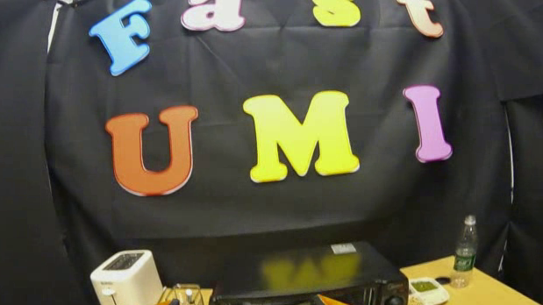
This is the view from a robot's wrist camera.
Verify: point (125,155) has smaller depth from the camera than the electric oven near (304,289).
No.
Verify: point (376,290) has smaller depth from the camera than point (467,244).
Yes.
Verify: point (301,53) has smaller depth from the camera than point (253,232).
No.
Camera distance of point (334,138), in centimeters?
Roughly 80.1 centimetres.
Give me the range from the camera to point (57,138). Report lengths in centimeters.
73.1 centimetres.
